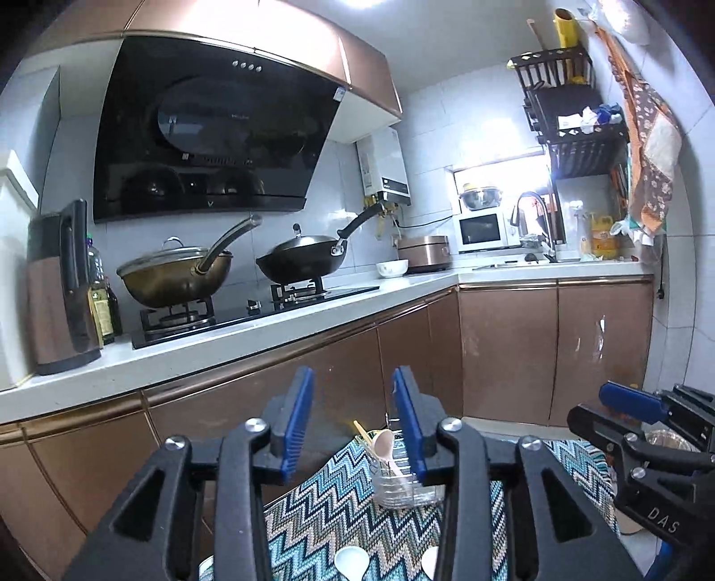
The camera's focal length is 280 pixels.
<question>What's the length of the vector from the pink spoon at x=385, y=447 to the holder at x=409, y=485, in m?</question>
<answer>0.081 meters</answer>
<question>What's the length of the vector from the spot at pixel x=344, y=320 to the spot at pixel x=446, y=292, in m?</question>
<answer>0.601 meters</answer>
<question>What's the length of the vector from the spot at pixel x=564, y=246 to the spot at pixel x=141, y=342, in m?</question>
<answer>1.847 meters</answer>
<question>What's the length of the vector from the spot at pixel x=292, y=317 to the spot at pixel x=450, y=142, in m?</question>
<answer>1.694 meters</answer>
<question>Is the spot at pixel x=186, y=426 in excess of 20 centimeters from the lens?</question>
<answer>yes</answer>
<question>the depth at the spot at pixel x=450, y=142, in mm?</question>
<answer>1552 millimeters</answer>
